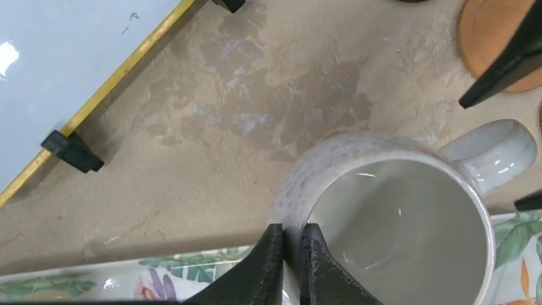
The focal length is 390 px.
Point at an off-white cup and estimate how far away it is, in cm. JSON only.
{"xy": [398, 209], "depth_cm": 20.0}
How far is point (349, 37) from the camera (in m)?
0.30
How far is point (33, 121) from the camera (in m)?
0.24
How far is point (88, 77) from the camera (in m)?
0.25
